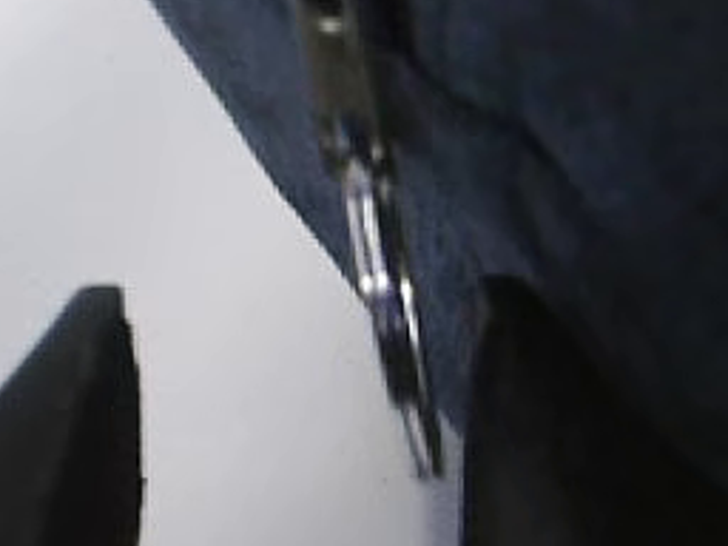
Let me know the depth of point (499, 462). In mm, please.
106 millimetres
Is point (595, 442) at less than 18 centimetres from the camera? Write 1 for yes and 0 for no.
1
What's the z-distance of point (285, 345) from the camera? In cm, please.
21.4 centimetres
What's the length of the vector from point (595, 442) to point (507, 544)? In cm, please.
1.5 centimetres
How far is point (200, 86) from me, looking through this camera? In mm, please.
254 millimetres
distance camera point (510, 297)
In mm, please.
117 millimetres
